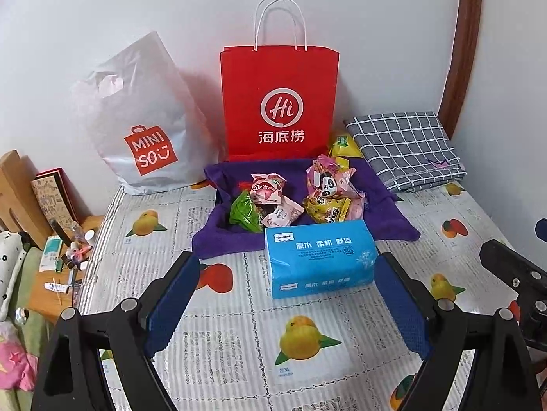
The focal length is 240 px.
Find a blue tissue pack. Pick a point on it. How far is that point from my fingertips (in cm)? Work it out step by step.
Where the fingertips would meet: at (286, 252), depth ≈ 13.1 cm
Blue tissue pack: at (320, 262), depth ≈ 30.1 cm
Forward = object depth − fingertip depth = 30.1 − 13.1 = 17.0 cm
Right of the fingertips ≈ 4.5 cm
Down from the fingertips ≈ 6.0 cm
Distance = √(forward² + right² + down²) = √(17.0² + 4.5² + 6.0²) = 18.6 cm
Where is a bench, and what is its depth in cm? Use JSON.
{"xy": [311, 356], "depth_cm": 24.8}
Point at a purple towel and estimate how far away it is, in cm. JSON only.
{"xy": [389, 219], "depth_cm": 40.6}
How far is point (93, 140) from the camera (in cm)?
36.9
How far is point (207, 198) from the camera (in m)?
0.469
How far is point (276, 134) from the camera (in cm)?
49.6
